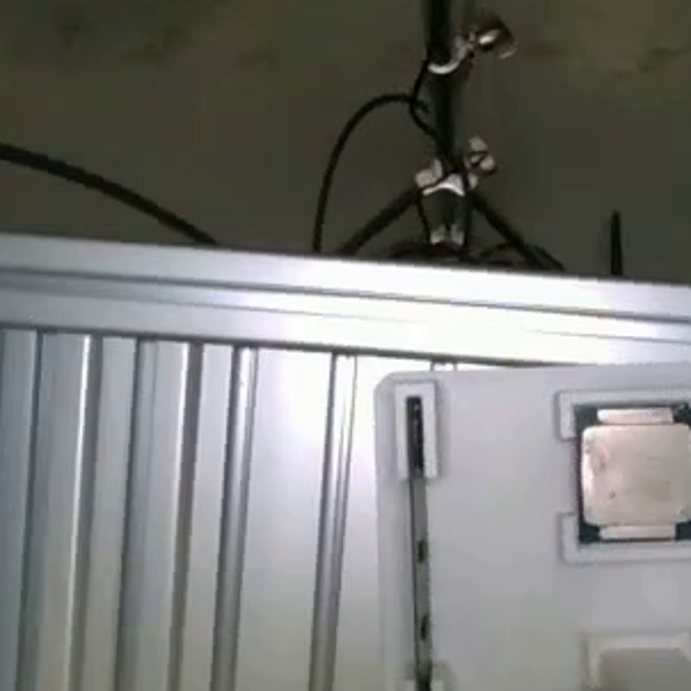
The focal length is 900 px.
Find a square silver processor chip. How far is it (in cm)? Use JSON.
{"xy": [637, 451], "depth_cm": 33.7}
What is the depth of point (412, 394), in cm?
32.7
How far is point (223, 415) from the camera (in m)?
0.360
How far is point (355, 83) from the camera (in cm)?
121.0
